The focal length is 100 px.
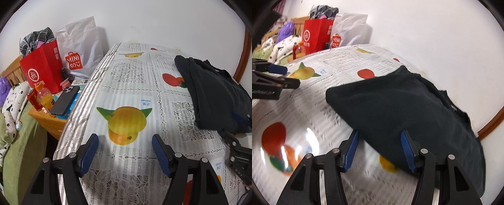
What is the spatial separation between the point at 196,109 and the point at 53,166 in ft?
0.719

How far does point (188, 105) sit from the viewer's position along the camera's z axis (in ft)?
0.516

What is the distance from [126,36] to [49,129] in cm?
67.3

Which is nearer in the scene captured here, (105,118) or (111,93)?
(105,118)

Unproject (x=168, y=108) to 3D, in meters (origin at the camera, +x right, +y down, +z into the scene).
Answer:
(0.071, 0.010, 0.152)

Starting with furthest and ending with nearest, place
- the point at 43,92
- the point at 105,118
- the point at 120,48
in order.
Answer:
the point at 120,48 > the point at 43,92 > the point at 105,118

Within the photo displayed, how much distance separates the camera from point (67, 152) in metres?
0.098

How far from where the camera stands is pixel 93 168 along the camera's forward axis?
0.289ft

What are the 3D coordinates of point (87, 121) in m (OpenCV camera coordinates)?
(-0.056, 0.028, 0.131)

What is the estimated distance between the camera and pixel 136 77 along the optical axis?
0.209 meters

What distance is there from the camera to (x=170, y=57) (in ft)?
1.077

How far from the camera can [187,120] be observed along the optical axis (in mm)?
136

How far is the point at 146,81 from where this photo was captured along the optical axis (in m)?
0.202

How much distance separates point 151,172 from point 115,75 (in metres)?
0.193

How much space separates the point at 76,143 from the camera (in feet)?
0.354

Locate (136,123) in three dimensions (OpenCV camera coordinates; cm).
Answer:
(1.5, 2.8, 13.3)

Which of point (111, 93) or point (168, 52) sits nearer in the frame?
point (111, 93)

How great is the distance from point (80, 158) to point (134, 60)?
0.274 meters

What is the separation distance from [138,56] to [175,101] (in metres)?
0.200

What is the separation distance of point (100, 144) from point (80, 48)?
1.425ft

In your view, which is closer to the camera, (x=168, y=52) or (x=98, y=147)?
(x=98, y=147)

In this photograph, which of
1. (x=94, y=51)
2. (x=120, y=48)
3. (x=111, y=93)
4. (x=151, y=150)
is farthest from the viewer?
(x=94, y=51)

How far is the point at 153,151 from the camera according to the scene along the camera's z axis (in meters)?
0.105
